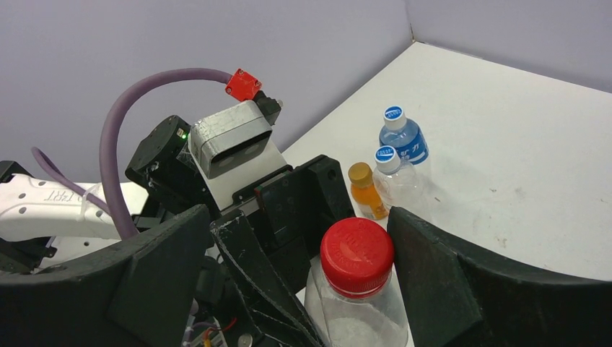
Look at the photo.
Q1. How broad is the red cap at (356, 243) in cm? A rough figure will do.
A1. roughly 3 cm

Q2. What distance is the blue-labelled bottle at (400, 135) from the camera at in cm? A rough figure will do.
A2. roughly 47 cm

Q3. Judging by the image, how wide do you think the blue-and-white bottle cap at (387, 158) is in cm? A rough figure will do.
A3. roughly 3 cm

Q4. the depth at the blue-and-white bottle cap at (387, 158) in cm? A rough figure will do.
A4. roughly 42 cm

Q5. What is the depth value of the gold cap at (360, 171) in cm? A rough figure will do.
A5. roughly 54 cm

